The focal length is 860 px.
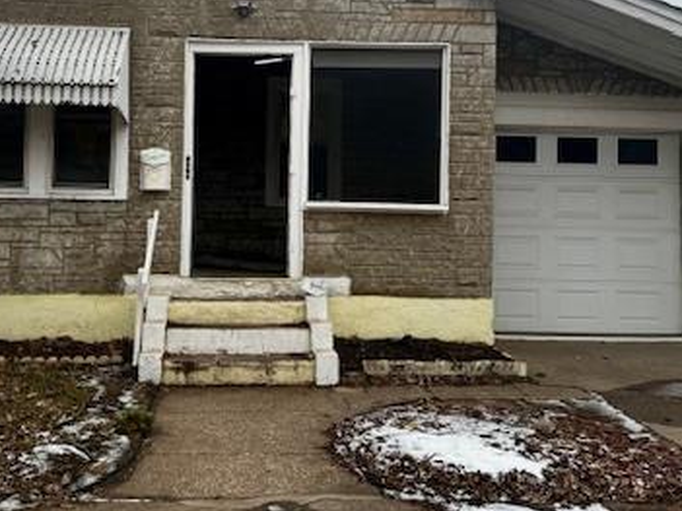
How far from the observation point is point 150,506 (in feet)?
15.8

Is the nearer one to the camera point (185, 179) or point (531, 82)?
point (185, 179)

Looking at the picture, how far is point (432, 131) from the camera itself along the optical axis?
8539 millimetres

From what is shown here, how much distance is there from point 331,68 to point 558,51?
295 cm

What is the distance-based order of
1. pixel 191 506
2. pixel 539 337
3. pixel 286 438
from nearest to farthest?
1. pixel 191 506
2. pixel 286 438
3. pixel 539 337

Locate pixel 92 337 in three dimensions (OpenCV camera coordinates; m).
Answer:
(-2.40, 0.79, 8.24)

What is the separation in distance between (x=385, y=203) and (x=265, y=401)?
8.28 feet

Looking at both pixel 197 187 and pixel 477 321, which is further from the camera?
pixel 197 187

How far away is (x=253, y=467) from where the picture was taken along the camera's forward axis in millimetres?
5486

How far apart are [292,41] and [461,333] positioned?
327 cm

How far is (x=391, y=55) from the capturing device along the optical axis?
8.48m

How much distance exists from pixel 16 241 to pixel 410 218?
12.6 feet

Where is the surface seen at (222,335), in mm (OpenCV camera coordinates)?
(-1044, 693, 7592)

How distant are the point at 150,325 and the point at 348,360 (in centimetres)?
179

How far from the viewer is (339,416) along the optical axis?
6.60m

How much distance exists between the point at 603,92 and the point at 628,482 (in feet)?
18.5

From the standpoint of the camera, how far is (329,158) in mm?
8472

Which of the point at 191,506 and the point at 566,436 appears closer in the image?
the point at 191,506

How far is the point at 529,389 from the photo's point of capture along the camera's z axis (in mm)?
7708

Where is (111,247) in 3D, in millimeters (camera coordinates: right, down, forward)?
(-2223, -72, 8237)

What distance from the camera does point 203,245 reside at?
37.9 ft

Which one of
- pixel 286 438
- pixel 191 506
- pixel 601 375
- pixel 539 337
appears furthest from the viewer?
pixel 539 337

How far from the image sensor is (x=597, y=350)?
971 centimetres
